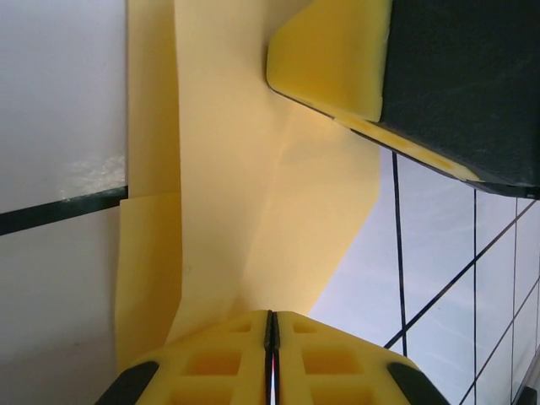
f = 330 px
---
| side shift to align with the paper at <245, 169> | 8 millimetres left |
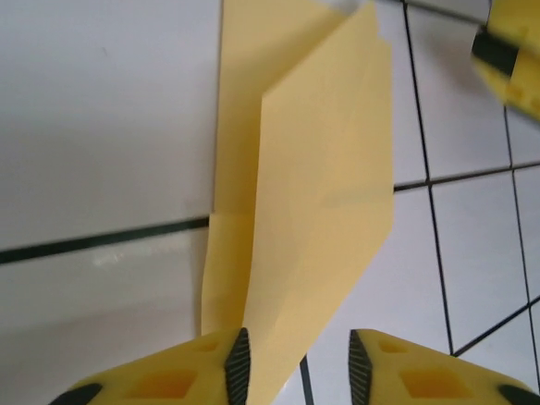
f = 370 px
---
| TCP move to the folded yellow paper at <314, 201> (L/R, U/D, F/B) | 7 millimetres right, 7 millimetres up, 73 millimetres forward |
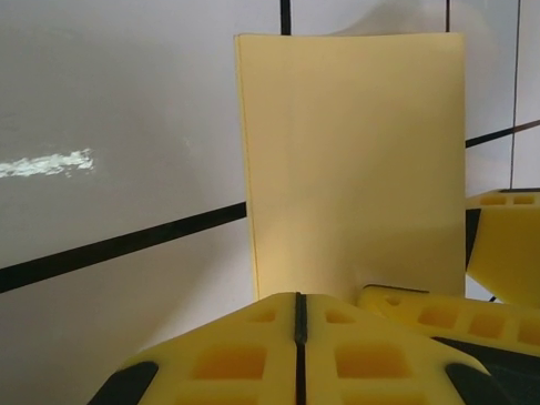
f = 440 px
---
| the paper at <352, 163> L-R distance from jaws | 15 millimetres right |
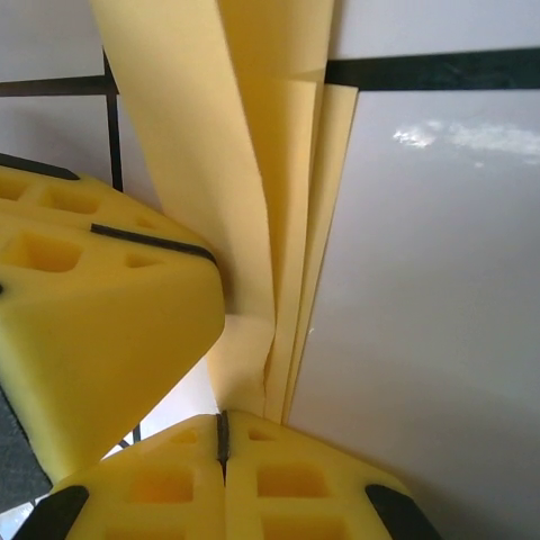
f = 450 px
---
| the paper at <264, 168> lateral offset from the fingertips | 5 millimetres right |
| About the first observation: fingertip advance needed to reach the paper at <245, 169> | 21 millimetres |
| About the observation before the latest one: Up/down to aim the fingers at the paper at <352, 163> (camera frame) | up |
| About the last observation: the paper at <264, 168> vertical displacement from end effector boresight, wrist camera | 57 millimetres up |
